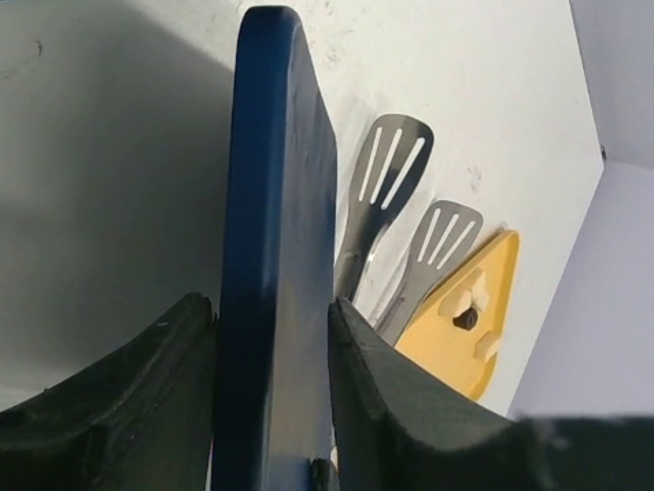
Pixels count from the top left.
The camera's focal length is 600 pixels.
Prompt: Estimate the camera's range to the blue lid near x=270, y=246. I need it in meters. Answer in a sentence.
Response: I'd say 0.12 meters.

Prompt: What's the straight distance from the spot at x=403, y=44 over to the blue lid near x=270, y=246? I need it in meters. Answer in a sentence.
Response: I'd say 0.27 meters.

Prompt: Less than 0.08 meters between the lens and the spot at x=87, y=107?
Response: No.

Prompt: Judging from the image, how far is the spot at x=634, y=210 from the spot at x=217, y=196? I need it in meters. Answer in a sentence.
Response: The distance is about 0.88 meters.

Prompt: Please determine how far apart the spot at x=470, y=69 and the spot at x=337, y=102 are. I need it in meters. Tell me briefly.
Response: About 0.17 meters.

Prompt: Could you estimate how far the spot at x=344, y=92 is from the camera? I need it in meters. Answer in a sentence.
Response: The depth is 0.32 meters.

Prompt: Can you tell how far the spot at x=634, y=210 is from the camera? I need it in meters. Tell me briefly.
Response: 0.97 meters, roughly.

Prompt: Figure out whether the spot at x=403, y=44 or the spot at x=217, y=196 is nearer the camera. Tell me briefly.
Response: Going with the spot at x=217, y=196.

